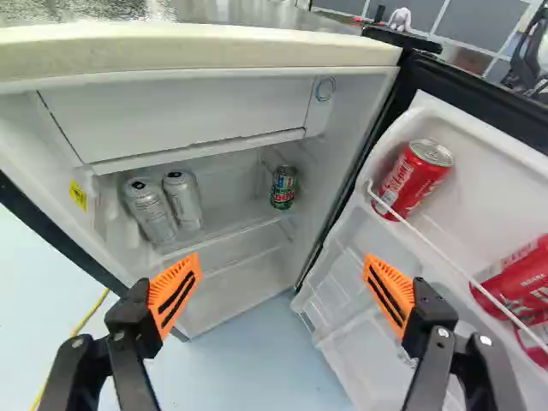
For this image, determine the depth of point (480,26).
Answer: about 225.0 cm
ok so point (291,91) and point (441,340), which one is further away from the camera in this shot
Answer: point (291,91)
I want to know how far point (283,350) is from the camera.
Answer: about 68.5 cm
Of point (414,381) and point (409,304), which is a longer way from the camera?
Answer: point (409,304)
What's the range from the camera to point (458,122)?
Answer: about 22.9 cm
How distant is point (480,26) from point (458,122)?
Answer: about 357.5 cm
how far point (441,340) from point (414,381)
Answer: about 2.9 cm
